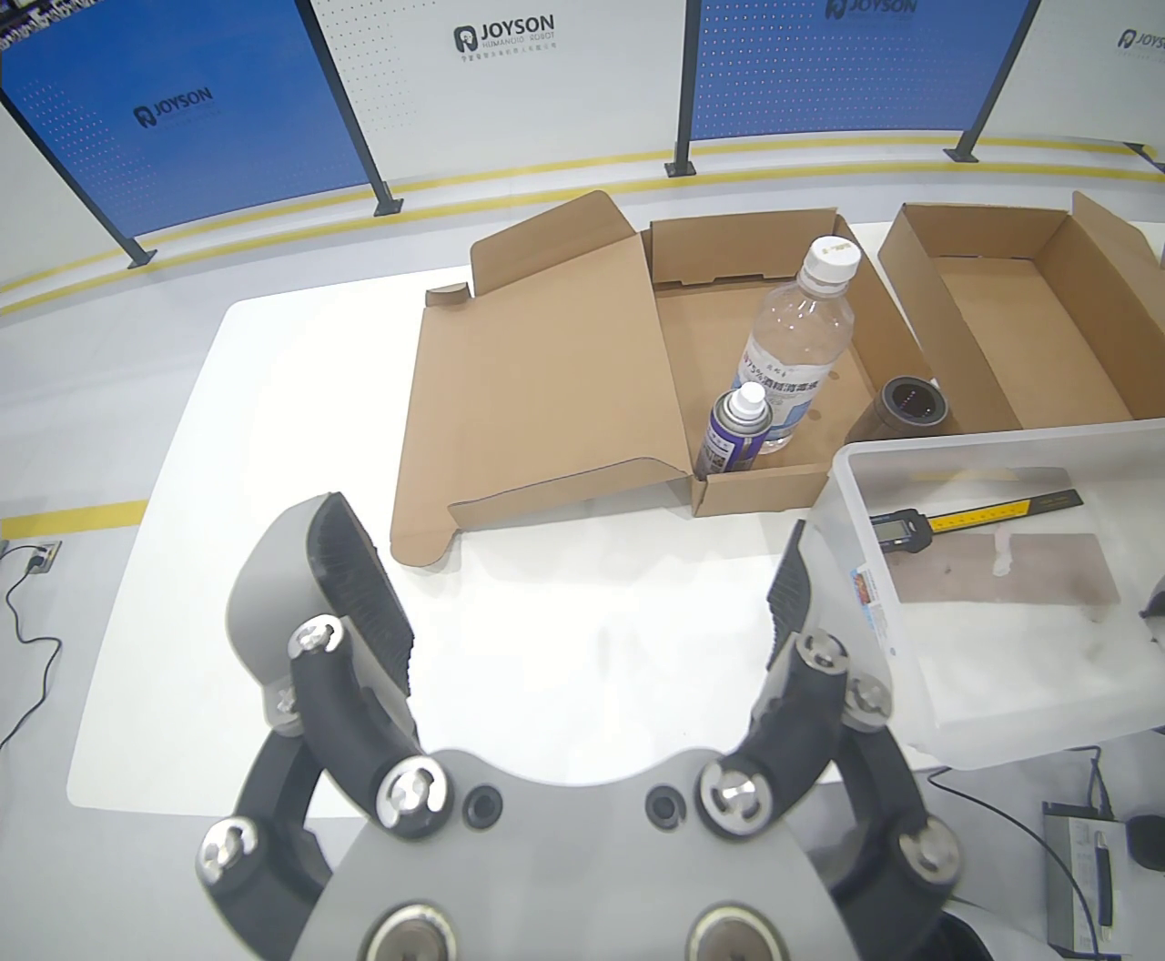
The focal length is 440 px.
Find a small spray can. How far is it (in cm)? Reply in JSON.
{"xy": [742, 415], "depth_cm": 30.3}
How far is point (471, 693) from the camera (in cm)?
33.5
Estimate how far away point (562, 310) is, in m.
0.46
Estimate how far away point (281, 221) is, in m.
2.19
